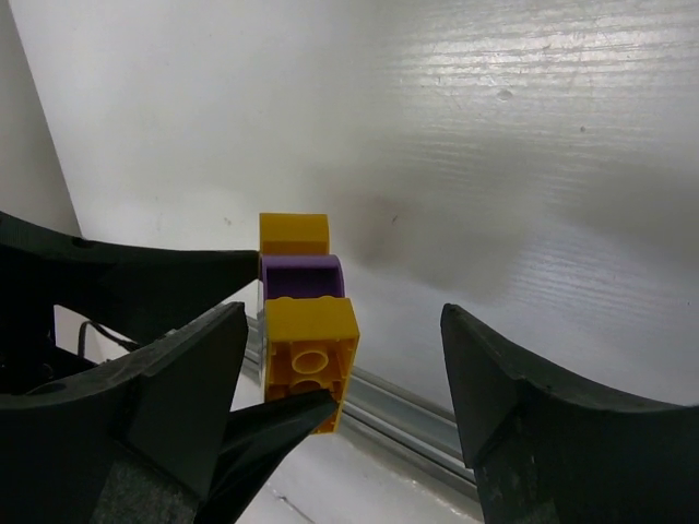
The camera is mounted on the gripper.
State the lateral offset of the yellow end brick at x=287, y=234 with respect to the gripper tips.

Measured sideways from the fingers, the position of the yellow end brick at x=287, y=234 is 27 mm left.

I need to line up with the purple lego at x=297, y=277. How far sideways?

The arm's lateral step to align the jaws with the purple lego at x=297, y=277 is 19 mm left.

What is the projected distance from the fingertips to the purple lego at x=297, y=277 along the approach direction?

Projected onto the approach axis, the distance from the fingertips to the purple lego at x=297, y=277 comes to 25 mm.

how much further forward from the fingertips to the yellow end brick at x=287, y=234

Projected onto the approach axis, the distance from the fingertips to the yellow end brick at x=287, y=234 comes to 53 mm.

